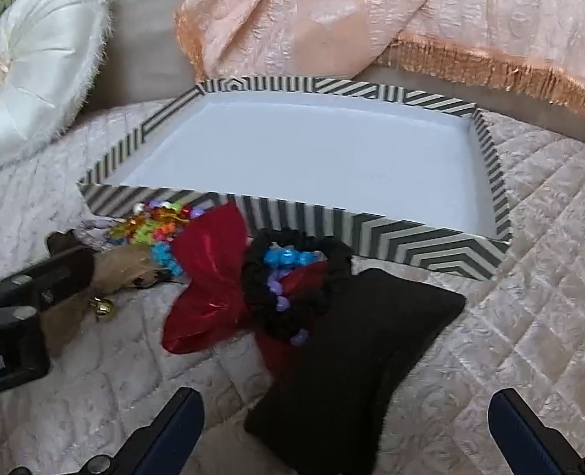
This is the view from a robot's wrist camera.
Input: Which is closer to where the photo was taken from, pixel 90,387 or pixel 577,71?
Output: pixel 90,387
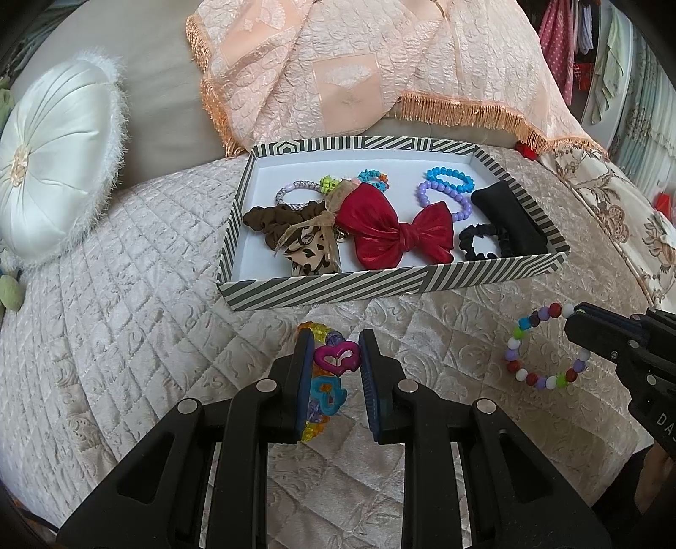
Input: Which is closer to where the photo was taken from, pixel 384,56 or pixel 478,394?
Output: pixel 478,394
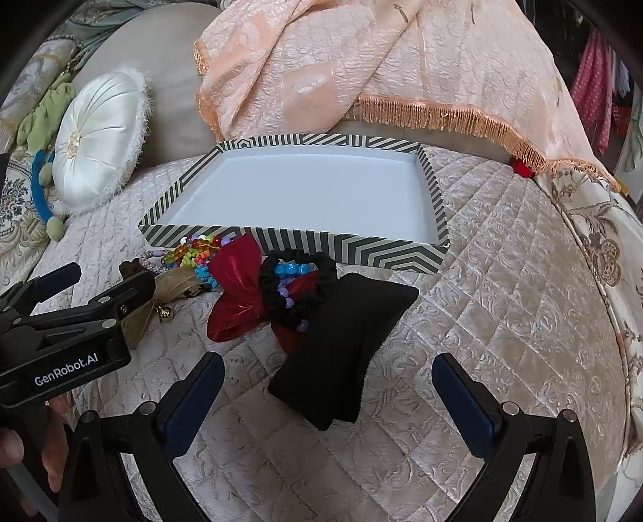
Input: Which is closer to where the photo was taken from, pixel 336,397 or pixel 263,350?
Output: pixel 336,397
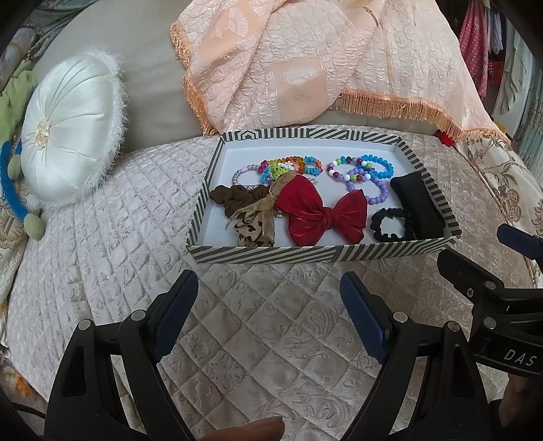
Input: Which is closer to where the photo was taken from, pixel 142,199 or pixel 303,374?
Output: pixel 303,374
